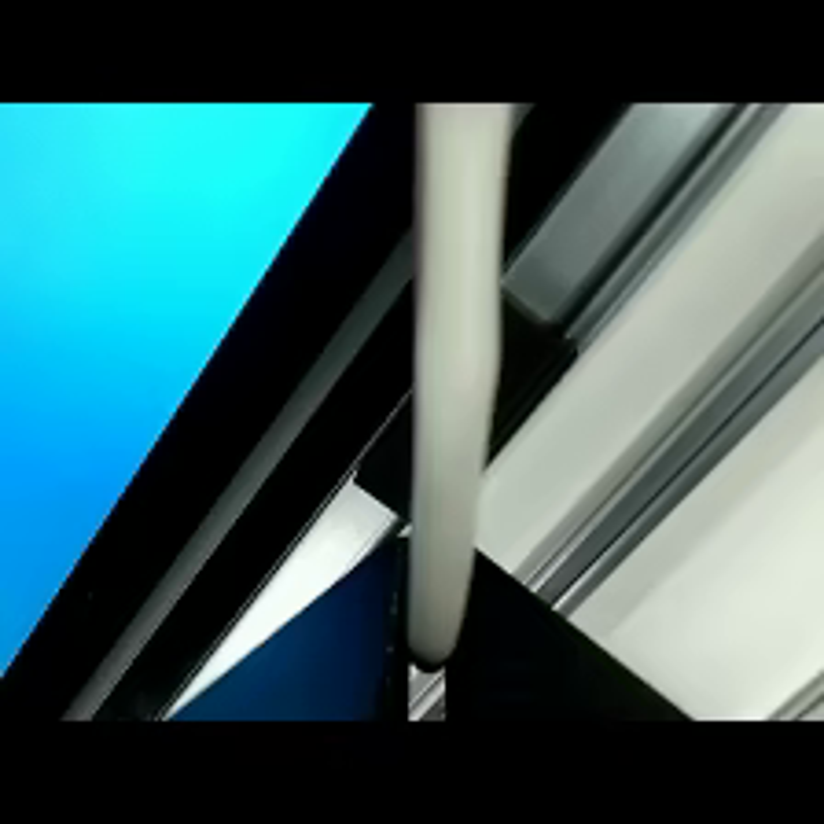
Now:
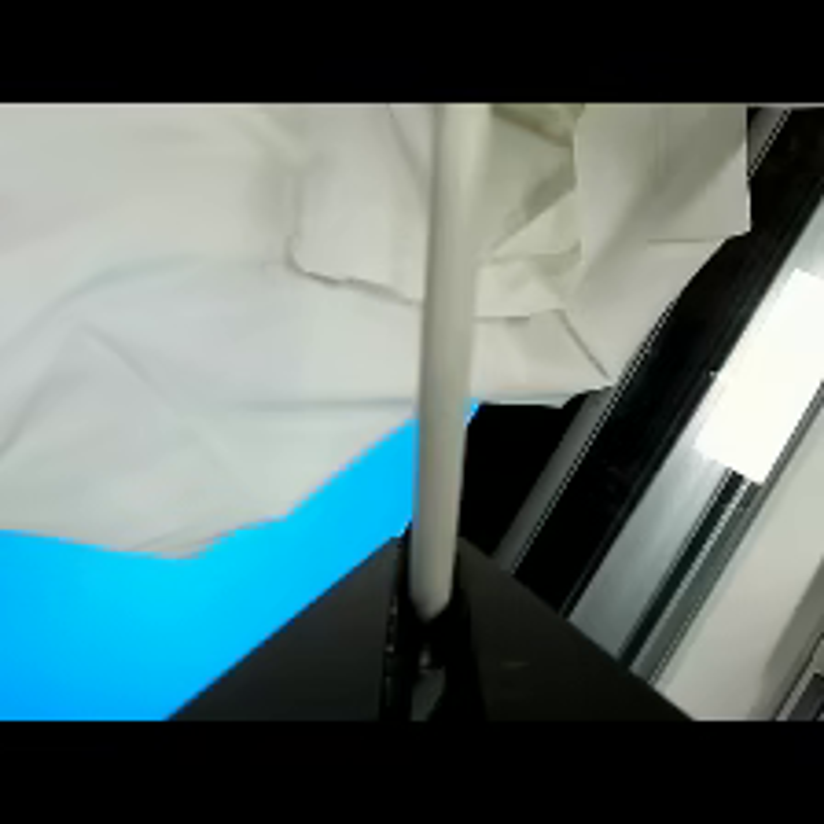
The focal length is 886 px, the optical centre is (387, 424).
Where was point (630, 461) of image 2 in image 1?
out of view
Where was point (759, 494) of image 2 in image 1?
out of view
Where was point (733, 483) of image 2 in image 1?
out of view
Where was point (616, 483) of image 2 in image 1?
out of view
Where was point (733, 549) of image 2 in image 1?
out of view
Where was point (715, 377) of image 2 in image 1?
out of view
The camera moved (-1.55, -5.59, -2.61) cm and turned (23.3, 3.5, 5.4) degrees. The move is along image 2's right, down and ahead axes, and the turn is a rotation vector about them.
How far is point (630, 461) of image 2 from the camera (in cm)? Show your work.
In image 1: out of view, so can't triangulate
Depth by eye ≈ 36.6 cm
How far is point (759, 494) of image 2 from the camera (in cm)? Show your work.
In image 1: out of view, so can't triangulate
Depth by eye ≈ 35.5 cm
